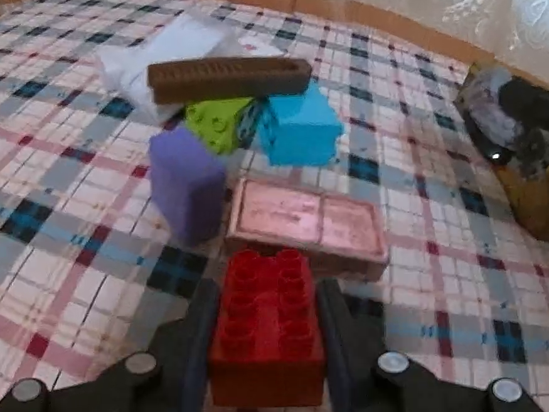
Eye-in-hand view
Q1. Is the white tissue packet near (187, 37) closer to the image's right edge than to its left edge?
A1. no

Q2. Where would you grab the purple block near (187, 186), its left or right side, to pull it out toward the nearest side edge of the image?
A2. left

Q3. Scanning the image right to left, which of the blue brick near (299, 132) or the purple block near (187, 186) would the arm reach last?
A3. the purple block

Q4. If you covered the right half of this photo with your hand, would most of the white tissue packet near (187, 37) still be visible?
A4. yes

